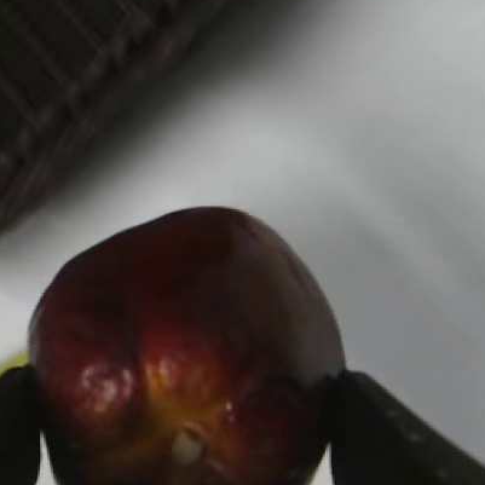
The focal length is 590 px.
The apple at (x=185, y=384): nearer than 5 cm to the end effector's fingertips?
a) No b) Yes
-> b) Yes
